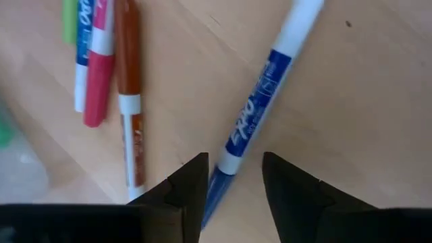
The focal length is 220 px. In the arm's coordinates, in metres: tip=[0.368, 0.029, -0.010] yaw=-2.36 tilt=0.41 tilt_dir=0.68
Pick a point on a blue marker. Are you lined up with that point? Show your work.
Blue marker: pixel (253, 114)
Going straight down, the gripper lands at: (238, 161)
Gap right in the image ≈ 0.007 m
Gap up in the image ≈ 0.025 m
Image right, in the arm's axes = (cos(yaw), sin(yaw)) = (cos(-2.36), sin(-2.36)) = (-0.710, -0.704)
Image up, in the arm's axes = (-sin(yaw), cos(yaw)) = (0.704, -0.710)
Move = gap right * image right + gap up * image up = 0.007 * (-0.710, -0.704) + 0.025 * (0.704, -0.710) = (0.013, -0.023) m
Goal = tip + move = (0.368, 0.029) + (0.013, -0.023) = (0.381, 0.006) m
Distance to move = sqrt(0.013^2 + (-0.023)^2) = 0.026 m
Lined up (within 0.02 m)? 0.026 >= 0.02, so no
